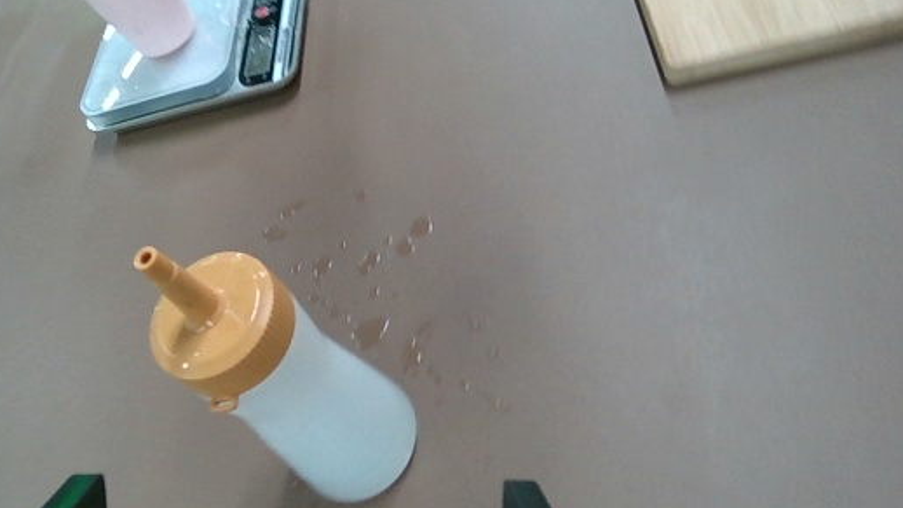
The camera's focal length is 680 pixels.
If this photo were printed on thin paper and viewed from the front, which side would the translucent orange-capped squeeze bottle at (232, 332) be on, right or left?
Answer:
left
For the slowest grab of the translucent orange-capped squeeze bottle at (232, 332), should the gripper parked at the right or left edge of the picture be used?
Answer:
right
